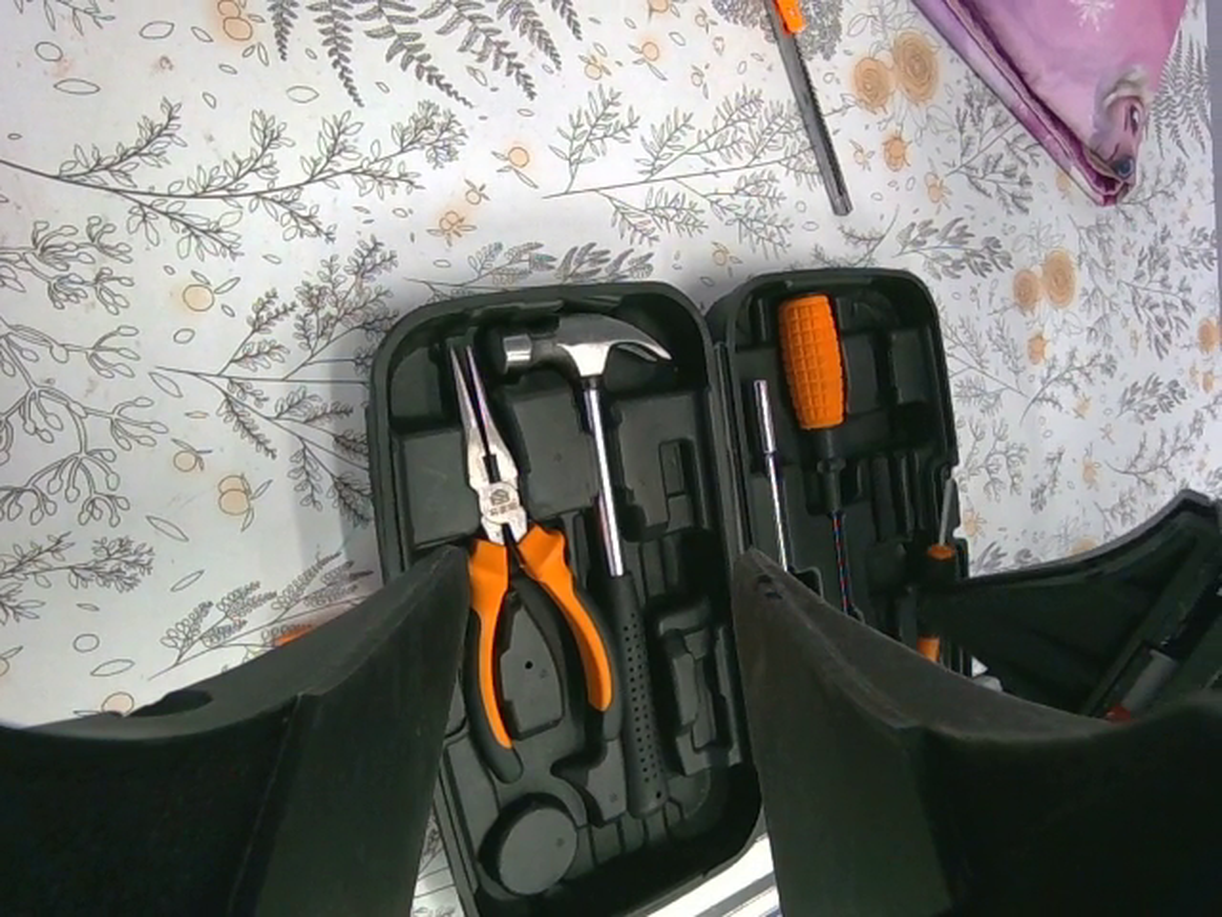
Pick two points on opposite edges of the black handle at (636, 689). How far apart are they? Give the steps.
Physical span ≈ 10.4 cm
Endpoints: (625, 576), (649, 813)
Span in the image = √((649 - 625)² + (813 - 576)²) = 238 px
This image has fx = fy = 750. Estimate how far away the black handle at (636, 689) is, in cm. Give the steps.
Distance = focal length · physical span / span in the image = 750 · 10.4 / 238 = 32.8 cm
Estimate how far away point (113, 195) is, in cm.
23.3
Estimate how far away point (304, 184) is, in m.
0.26
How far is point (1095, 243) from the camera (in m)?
0.52
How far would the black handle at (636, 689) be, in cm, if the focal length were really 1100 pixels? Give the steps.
Distance = focal length · physical span / span in the image = 1100 · 10.4 / 238 = 48.1 cm
